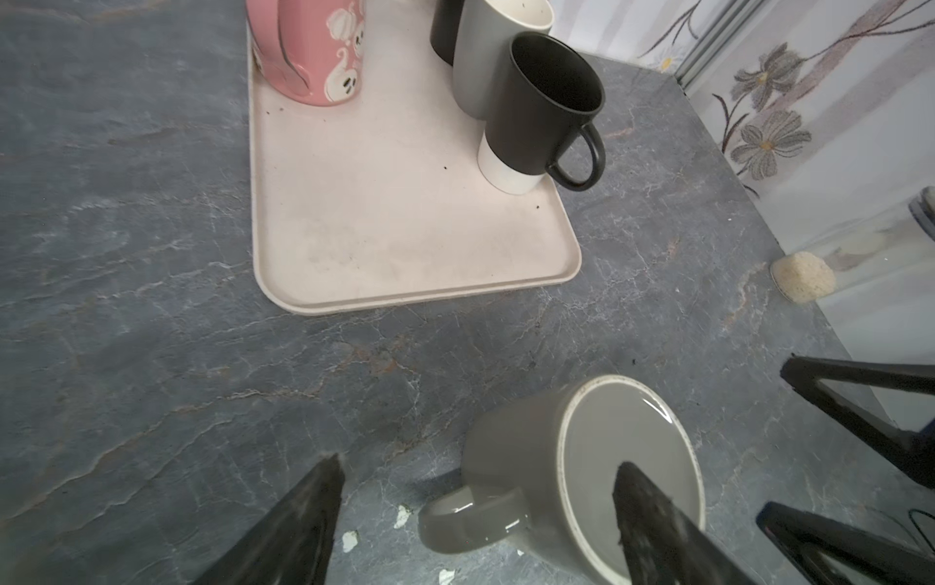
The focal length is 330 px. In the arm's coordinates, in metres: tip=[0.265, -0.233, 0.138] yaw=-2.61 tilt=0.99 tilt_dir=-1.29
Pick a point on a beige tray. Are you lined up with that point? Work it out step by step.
Beige tray: pixel (384, 224)
Spot straight below the gripper: (399, 475)
Offset right in the picture ≈ -0.030 m
Offset up in the picture ≈ 0.170 m
Picture right, in the arm's axes = (cos(yaw), sin(yaw)) = (cos(-2.61), sin(-2.61)) = (-0.862, -0.507)
Picture up, in the arm's axes = (-sin(yaw), cos(yaw)) = (0.507, -0.862)
Move = offset right × picture right + offset up × picture up = -0.030 × (-0.862, -0.507) + 0.170 × (0.507, -0.862) = (0.112, -0.131) m
New position = tip + move = (0.265, -0.233) + (0.112, -0.131) = (0.377, -0.364) m
Length of the move = √(0.112² + (-0.131)²) = 0.172 m
Lined up (within 0.02 m)? 0.172 ≥ 0.02, so no
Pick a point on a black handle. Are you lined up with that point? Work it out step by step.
Black handle: pixel (589, 132)
Spot straight below the gripper: (399, 475)
Offset right in the picture ≈ 0.111 m
Offset up in the picture ≈ 0.227 m
Picture right, in the arm's axes = (cos(yaw), sin(yaw)) = (cos(-2.61), sin(-2.61)) = (-0.862, -0.507)
Picture up, in the arm's axes = (-sin(yaw), cos(yaw)) = (0.507, -0.862)
Move = offset right × picture right + offset up × picture up = 0.111 × (-0.862, -0.507) + 0.227 × (0.507, -0.862) = (0.019, -0.252) m
New position = tip + move = (0.265, -0.233) + (0.019, -0.252) = (0.284, -0.485) m
Length of the move = √(0.019² + (-0.252)²) = 0.253 m
Lined up (within 0.02 m)? 0.253 ≥ 0.02, so no
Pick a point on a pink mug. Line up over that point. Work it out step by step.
Pink mug: pixel (307, 35)
Spot straight below the gripper: (399, 475)
Offset right in the picture ≈ -0.106 m
Offset up in the picture ≈ 0.264 m
Picture right, in the arm's axes = (cos(yaw), sin(yaw)) = (cos(-2.61), sin(-2.61)) = (-0.862, -0.507)
Picture up, in the arm's axes = (-sin(yaw), cos(yaw)) = (0.507, -0.862)
Move = offset right × picture right + offset up × picture up = -0.106 × (-0.862, -0.507) + 0.264 × (0.507, -0.862) = (0.225, -0.174) m
New position = tip + move = (0.265, -0.233) + (0.225, -0.174) = (0.490, -0.407) m
Length of the move = √(0.225² + (-0.174)²) = 0.284 m
Lined up before moving (within 0.02 m)? 0.284 ≥ 0.02, so no
